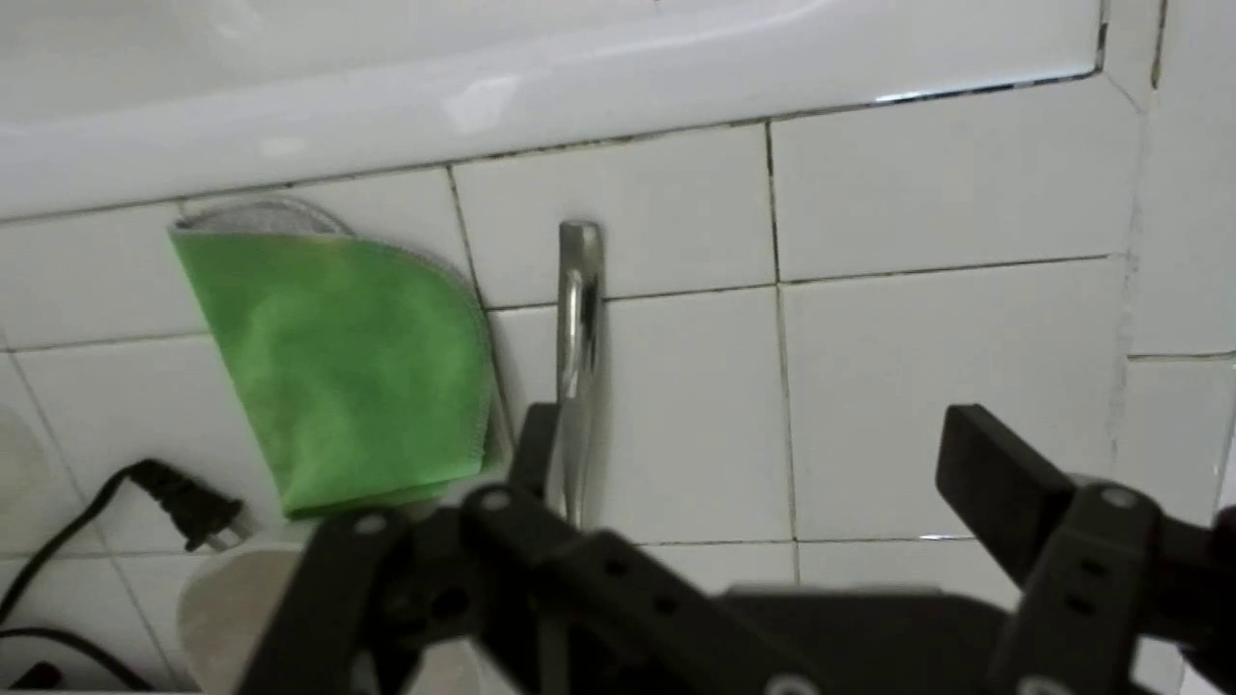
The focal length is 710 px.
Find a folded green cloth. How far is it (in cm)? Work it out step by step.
Position in the image: (357, 368)
Edges: (295, 199), (420, 500)
Size in pixels = sqrt((420 - 295)^2 + (500 - 199)^2) = 326 px
Real size: about 12.1 cm
Depth = focal length * real size / size in pixels = 710 * 12.1 / 326 = 26.4 cm
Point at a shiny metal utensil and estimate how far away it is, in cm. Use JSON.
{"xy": [578, 290], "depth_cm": 25.7}
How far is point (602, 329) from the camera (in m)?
0.27
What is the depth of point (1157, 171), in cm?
21.9
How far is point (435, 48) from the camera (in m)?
0.24
